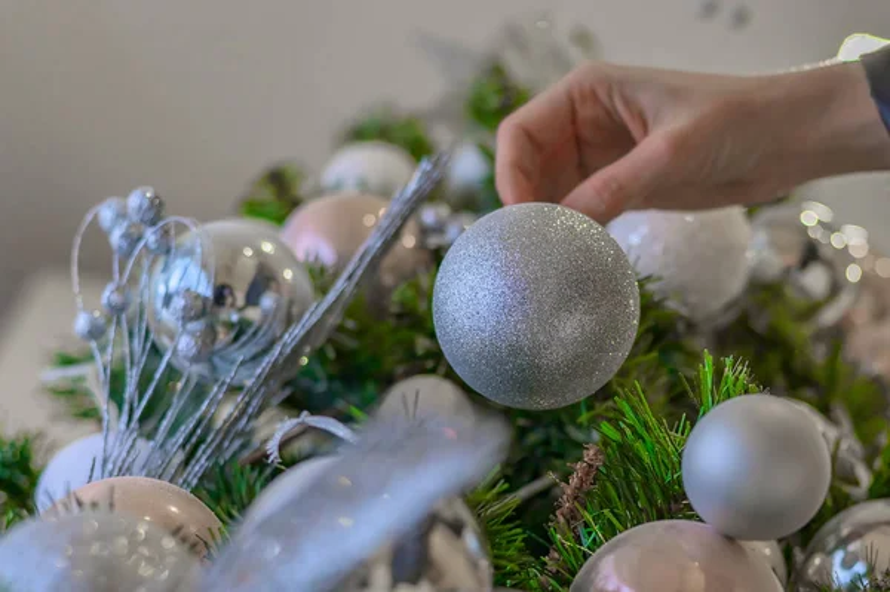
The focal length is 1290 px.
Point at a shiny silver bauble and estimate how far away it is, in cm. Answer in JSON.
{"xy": [226, 297], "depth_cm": 67.8}
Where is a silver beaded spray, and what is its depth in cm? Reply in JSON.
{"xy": [196, 334], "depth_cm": 66.4}
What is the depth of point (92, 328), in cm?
66.7
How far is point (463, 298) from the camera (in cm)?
55.6
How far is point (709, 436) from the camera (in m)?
0.544
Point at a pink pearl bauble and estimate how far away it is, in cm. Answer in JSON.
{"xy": [150, 506], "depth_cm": 52.9}
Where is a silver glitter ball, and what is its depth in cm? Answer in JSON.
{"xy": [536, 306], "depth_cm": 54.7}
